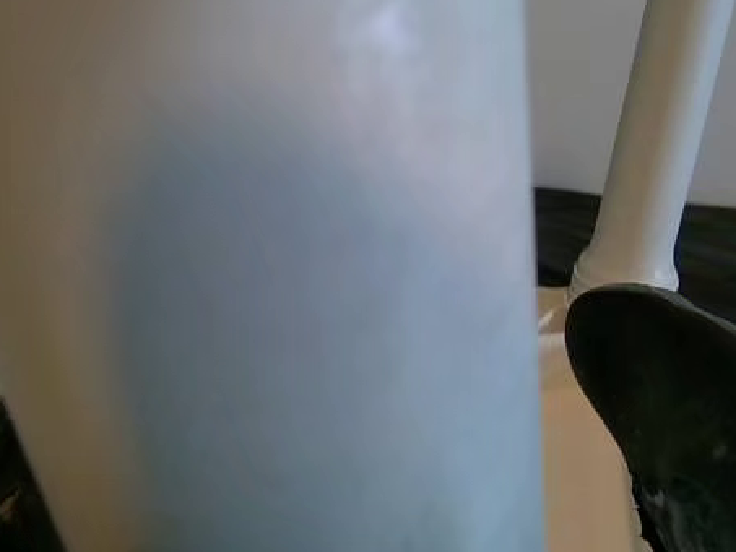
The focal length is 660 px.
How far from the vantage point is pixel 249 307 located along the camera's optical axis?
0.172 ft

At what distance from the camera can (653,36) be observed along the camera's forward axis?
28.1 centimetres

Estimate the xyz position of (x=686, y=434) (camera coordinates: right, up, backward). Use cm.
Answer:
(3.4, -1.7, -7.3)

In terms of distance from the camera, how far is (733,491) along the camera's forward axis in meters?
0.066

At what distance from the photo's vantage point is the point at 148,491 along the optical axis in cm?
5.9

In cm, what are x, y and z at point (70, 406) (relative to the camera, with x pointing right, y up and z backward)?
(-2.8, -1.2, -6.0)

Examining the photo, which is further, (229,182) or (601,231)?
(601,231)

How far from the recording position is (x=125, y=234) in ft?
0.172

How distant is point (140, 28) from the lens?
2.76 inches

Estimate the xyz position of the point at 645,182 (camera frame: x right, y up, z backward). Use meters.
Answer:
(0.123, 0.041, -0.296)

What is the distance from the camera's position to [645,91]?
0.288m

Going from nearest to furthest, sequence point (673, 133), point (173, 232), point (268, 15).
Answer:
point (173, 232), point (268, 15), point (673, 133)

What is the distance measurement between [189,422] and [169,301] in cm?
1.1

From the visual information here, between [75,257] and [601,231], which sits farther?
[601,231]

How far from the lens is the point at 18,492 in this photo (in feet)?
0.204

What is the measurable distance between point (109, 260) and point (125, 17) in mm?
32

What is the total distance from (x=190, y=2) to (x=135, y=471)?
0.049 m

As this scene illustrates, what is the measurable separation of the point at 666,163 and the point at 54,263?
0.940 ft

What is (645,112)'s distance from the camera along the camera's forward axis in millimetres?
290

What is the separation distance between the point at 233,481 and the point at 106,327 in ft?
0.057

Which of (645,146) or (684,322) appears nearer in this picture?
(684,322)

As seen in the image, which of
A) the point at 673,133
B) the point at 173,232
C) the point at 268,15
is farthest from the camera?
the point at 673,133
